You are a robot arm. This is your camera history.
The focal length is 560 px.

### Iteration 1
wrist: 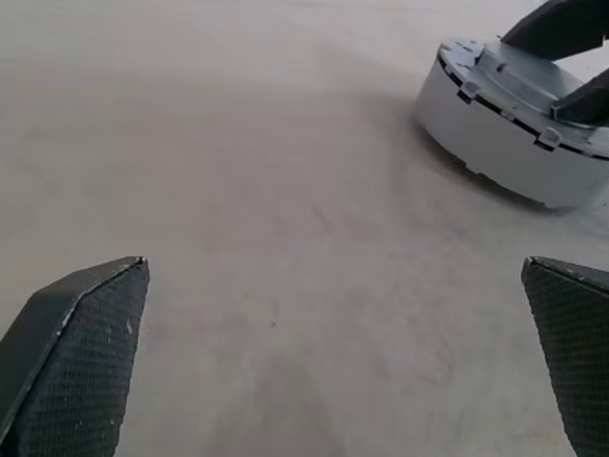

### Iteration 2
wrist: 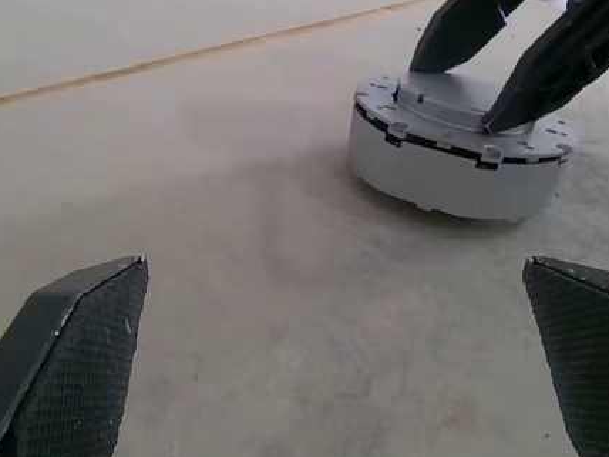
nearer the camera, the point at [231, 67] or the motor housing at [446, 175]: the motor housing at [446, 175]
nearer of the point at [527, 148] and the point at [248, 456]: the point at [248, 456]
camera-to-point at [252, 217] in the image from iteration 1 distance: 17 centimetres
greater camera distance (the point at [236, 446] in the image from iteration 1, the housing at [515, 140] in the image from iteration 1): the housing at [515, 140] in the image from iteration 1
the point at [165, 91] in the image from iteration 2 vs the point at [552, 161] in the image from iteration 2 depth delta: 9 centimetres
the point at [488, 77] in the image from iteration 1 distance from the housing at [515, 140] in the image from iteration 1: 3 centimetres
